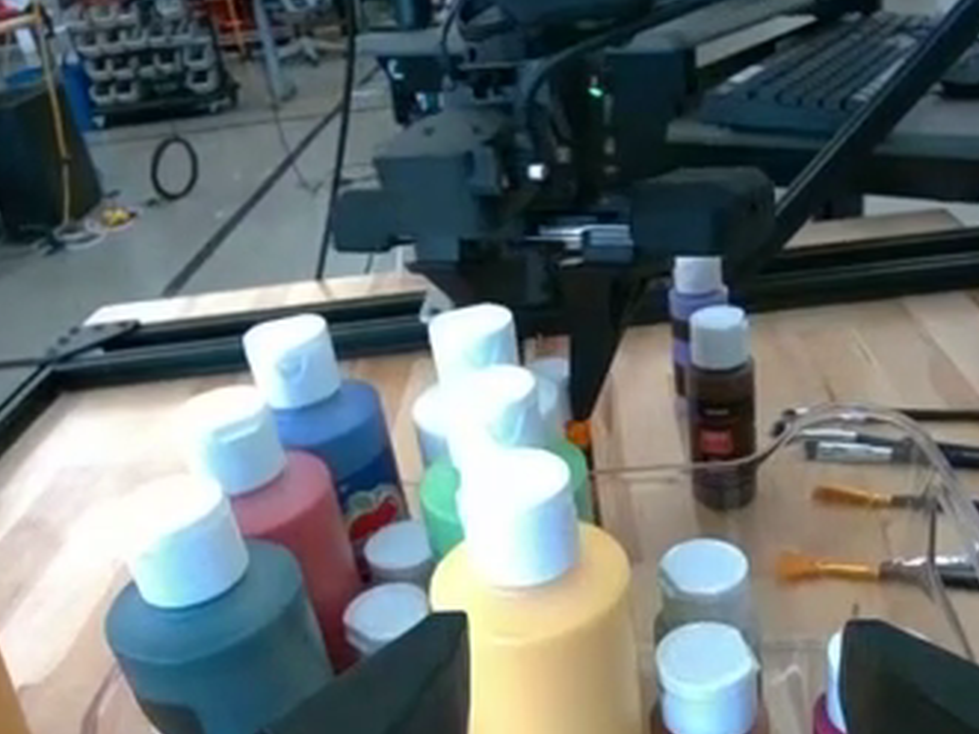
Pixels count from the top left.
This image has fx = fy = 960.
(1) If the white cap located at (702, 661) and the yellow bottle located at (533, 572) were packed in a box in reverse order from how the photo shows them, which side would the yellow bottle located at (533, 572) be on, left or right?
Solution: Right
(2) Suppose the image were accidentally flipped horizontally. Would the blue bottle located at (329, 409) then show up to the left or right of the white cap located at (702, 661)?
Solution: Right
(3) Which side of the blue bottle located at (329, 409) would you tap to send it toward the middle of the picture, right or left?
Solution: Left
